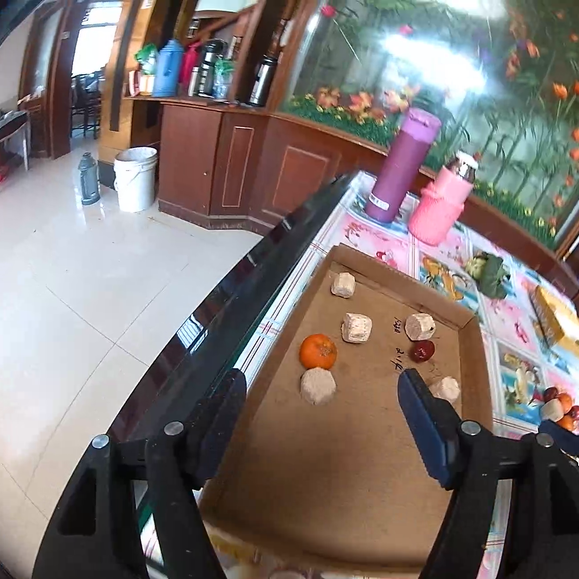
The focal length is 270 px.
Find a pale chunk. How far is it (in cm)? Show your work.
Pixel: (357, 326)
Endpoints: (342, 326), (370, 331)
Apparent span = √((370 − 342)² + (331 − 326)²) = 28 px
Actual span ≈ 2.8 cm
Depth = focal length × actual span / apparent span = 270 × 2.8 / 28 = 27.0 cm
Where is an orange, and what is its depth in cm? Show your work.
Pixel: (317, 352)
Endpoints: (299, 351), (336, 351)
Apparent span = 336 − 299 = 37 px
Actual span ≈ 3.1 cm
Depth = focal length × actual span / apparent span = 270 × 3.1 / 37 = 22.6 cm
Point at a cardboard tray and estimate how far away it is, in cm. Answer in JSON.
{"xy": [332, 487], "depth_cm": 16.6}
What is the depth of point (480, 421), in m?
0.212
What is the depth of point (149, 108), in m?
1.229
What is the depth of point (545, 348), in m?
0.403
